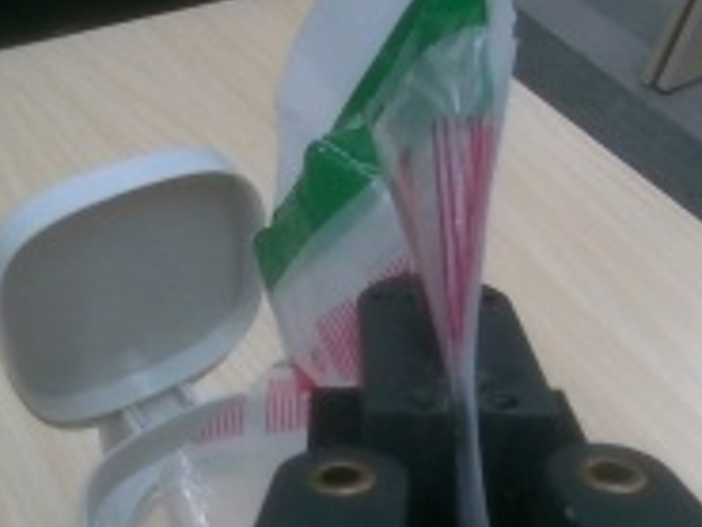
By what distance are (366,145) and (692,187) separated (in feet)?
5.093

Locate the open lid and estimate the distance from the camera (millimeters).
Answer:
(119, 282), 209 millimeters

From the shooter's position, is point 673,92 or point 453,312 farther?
point 673,92

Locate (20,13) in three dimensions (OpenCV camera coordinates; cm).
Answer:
(-26.5, -20.1, 66.3)

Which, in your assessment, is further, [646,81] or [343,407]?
[646,81]

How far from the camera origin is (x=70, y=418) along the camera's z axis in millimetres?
222

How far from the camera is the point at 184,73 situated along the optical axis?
0.522m

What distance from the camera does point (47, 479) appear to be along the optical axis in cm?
32.7

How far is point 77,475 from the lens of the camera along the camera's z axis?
1.081 ft

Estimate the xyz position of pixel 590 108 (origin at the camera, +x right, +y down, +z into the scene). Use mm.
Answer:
(480, -312, 1668)

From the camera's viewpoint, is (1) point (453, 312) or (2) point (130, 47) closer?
(1) point (453, 312)

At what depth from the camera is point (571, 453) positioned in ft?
0.238

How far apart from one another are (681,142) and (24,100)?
1425 mm

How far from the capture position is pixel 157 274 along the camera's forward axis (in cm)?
21.6

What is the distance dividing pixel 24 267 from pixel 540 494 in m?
0.147

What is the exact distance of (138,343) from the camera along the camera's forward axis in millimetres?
226

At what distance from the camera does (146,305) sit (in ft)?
0.723

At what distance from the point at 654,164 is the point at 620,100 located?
0.196 metres
